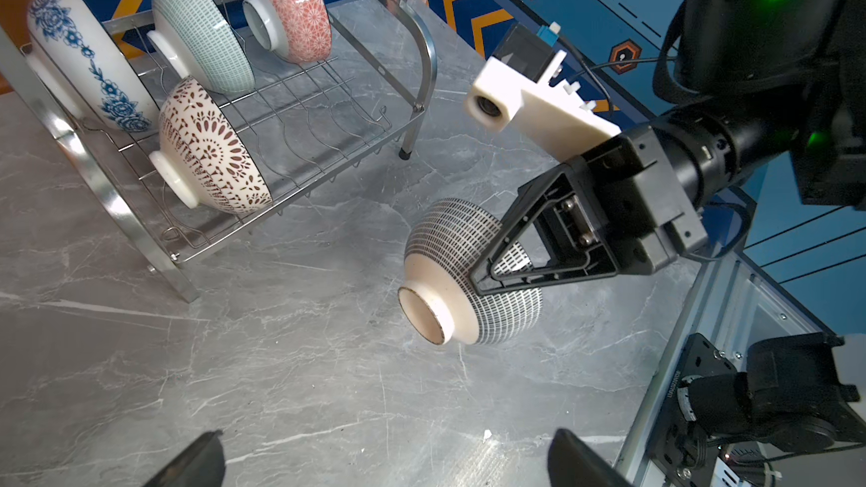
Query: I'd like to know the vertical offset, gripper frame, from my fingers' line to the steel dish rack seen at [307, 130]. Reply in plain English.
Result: Nudge it 3.0 cm up.
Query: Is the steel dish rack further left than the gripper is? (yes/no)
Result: Yes.
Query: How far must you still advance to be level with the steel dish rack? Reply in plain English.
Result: Close to 40.4 cm.
